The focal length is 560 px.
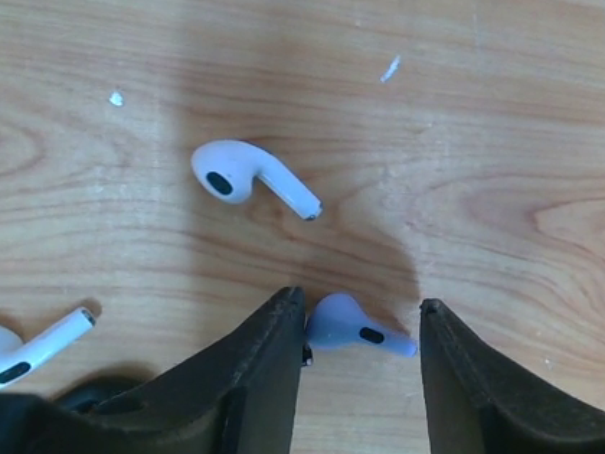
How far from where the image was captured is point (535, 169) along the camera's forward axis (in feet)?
0.482

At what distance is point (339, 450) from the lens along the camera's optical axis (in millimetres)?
169

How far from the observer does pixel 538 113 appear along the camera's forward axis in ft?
0.467

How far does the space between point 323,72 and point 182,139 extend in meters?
0.037

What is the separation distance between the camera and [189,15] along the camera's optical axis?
0.422 feet

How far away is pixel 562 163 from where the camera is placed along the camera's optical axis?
0.147m

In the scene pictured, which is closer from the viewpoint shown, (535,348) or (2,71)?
(2,71)

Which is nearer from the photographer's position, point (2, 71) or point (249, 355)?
point (249, 355)

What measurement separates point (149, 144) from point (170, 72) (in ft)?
0.058

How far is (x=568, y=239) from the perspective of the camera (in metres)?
0.154

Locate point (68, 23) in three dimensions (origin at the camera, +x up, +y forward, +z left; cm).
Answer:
(4.4, 12.7, 5.0)

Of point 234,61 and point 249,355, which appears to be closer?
point 249,355

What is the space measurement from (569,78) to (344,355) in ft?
0.316

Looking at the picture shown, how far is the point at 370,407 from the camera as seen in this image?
6.51 inches

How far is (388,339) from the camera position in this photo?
15.8 centimetres

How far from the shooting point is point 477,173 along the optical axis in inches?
5.75

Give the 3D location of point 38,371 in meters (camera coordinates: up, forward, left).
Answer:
(-0.037, 0.152, 0.068)

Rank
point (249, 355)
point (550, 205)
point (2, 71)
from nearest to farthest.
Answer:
1. point (249, 355)
2. point (2, 71)
3. point (550, 205)

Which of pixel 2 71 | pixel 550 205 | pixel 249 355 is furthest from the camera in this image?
pixel 550 205

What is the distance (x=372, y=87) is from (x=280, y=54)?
2.3 cm

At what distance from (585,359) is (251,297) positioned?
0.106 m

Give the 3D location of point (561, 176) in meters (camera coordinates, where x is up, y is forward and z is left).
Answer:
(0.014, 0.148, -0.071)

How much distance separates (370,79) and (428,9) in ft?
0.070
